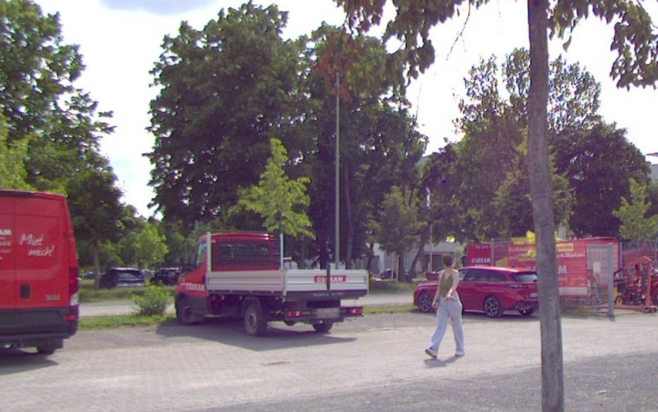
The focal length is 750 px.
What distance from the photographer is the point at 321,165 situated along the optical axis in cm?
6524

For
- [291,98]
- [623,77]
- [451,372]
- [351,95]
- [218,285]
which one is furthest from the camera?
[291,98]

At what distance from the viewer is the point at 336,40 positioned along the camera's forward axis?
289cm

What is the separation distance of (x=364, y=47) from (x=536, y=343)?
39.8 feet

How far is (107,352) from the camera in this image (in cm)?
1370

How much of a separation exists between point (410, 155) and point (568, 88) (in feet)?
185

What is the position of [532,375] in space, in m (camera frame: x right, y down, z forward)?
(2.72, 2.18, 9.73)

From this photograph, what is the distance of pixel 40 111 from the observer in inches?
2445

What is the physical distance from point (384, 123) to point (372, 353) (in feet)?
152

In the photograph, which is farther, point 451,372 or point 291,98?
point 291,98

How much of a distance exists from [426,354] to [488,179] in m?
47.0

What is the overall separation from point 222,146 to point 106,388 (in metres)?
49.1

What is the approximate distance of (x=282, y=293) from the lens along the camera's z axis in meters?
15.2

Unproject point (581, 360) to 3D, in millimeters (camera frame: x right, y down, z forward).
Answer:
(3921, 2300, 11208)

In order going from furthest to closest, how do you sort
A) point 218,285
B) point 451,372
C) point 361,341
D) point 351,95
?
point 218,285 > point 361,341 > point 451,372 > point 351,95

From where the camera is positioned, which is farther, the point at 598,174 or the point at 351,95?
the point at 598,174

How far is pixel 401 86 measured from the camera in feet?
12.2

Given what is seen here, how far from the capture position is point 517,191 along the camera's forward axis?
93.0 feet

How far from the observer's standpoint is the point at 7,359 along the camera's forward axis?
12880 millimetres

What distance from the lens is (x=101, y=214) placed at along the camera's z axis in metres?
35.3

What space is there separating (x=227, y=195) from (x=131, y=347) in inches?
1799

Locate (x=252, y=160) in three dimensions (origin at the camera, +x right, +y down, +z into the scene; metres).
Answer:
(-5.62, -3.27, 58.62)
